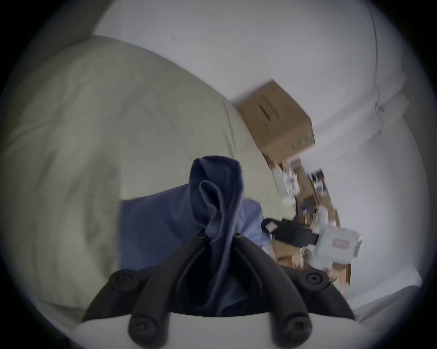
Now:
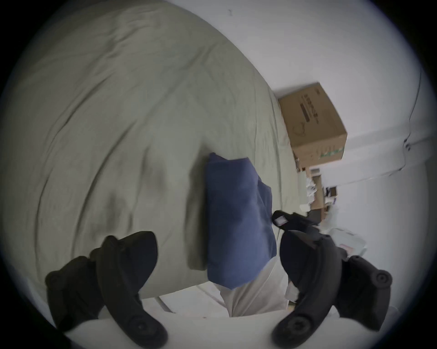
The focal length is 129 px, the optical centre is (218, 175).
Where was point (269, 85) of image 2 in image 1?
[225, 96]
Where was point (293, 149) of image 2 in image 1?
[261, 150]
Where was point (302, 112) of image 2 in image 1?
[262, 111]
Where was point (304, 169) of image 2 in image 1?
[280, 164]
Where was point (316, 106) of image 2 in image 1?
[273, 101]
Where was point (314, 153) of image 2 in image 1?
[284, 147]
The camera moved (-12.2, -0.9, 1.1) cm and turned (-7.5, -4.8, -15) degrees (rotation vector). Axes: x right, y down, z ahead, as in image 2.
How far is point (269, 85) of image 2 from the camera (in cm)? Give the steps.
Match in image 1: (225, 96)
Lens distortion: too large to triangulate
Depth by eye ≈ 92.5 cm
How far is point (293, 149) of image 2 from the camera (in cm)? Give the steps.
Match in image 1: (261, 150)
Lens distortion: too large to triangulate
Depth by eye ≈ 91.9 cm
